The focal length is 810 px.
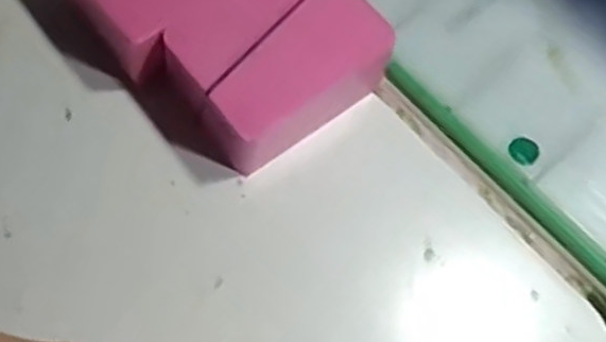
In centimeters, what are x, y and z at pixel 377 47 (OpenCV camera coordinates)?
(2.6, -4.4, 29.3)

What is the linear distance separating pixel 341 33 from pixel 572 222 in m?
0.106

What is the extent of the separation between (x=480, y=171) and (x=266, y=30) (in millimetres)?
97

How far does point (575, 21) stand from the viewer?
1.084ft

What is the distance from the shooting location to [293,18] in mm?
288

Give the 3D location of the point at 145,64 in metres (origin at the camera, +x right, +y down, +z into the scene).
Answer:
(-0.057, -0.039, 0.289)

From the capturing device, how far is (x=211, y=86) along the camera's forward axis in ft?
0.904

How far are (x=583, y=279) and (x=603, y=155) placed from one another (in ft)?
0.151

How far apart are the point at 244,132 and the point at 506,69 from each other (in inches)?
4.37

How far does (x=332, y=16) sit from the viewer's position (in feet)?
0.954

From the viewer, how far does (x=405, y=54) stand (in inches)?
12.40

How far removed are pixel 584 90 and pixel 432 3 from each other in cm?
6.5

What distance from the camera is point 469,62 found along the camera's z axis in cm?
31.8

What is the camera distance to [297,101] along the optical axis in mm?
280

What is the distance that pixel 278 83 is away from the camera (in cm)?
28.0

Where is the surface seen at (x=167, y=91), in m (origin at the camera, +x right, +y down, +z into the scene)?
(-0.051, -0.029, 0.296)

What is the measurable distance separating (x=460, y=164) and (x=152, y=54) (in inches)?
4.82

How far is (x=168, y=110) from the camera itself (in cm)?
29.8
